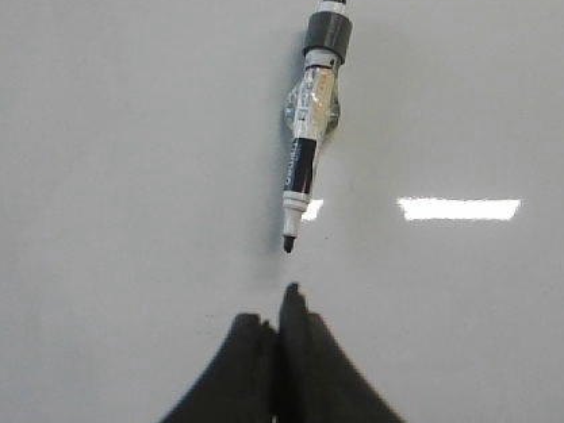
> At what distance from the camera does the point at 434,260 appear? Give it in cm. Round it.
It's roughly 36cm from the lens.
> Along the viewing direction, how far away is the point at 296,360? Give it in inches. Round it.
Its depth is about 4in.
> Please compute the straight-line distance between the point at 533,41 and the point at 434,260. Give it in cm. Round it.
~14cm
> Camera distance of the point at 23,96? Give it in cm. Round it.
About 36cm from the camera.
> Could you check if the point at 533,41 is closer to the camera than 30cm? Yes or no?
No
